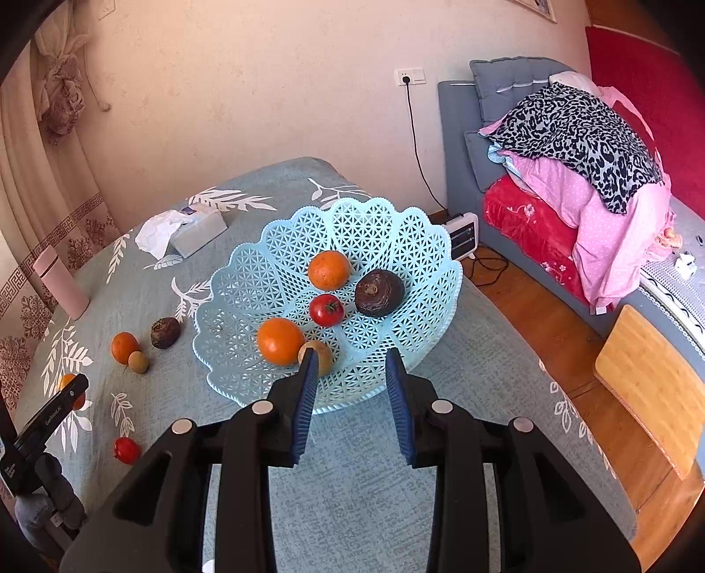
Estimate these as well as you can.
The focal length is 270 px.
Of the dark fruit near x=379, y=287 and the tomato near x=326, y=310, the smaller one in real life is the tomato.
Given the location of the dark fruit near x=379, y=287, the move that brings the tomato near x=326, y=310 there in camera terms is 0.042 m to the right, 0.018 m up and 0.001 m back.
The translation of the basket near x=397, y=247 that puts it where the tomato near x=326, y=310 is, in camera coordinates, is 0.062 m to the left, 0.055 m down and 0.032 m back.
